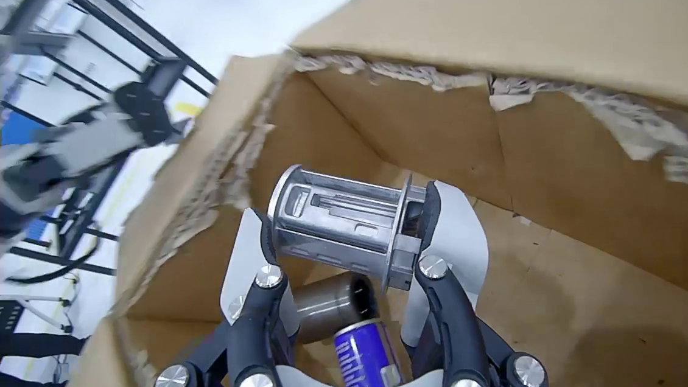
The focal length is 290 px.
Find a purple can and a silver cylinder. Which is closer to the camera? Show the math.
Purple can: pixel (363, 351), depth ≈ 21.5 cm
Silver cylinder: pixel (331, 304), depth ≈ 23.9 cm
Depths: 21.5 < 23.9
Closer: purple can
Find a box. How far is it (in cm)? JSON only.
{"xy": [593, 90], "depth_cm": 9.6}
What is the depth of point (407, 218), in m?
0.114
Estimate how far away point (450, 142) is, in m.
0.194
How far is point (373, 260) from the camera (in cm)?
10.9
